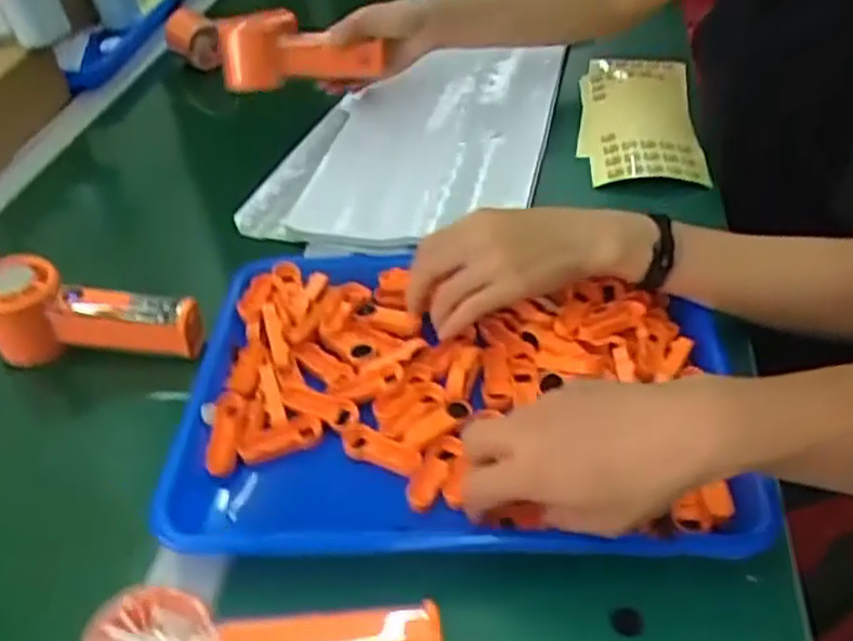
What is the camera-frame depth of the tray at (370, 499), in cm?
48.7
